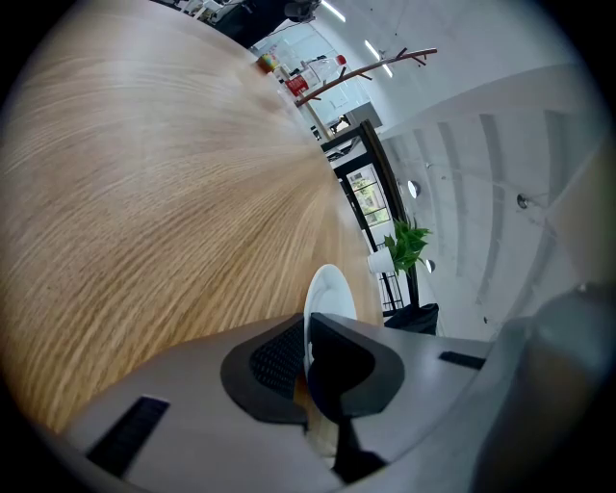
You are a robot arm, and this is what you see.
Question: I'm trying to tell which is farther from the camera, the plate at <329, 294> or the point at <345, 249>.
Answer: The point at <345, 249>

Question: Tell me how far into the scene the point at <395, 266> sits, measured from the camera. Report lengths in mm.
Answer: 525 mm

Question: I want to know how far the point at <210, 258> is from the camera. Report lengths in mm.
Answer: 70 mm

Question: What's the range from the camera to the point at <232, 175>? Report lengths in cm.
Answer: 10.0 cm

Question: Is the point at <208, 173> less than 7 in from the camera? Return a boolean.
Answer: True

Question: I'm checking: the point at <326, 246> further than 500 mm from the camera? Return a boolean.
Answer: False

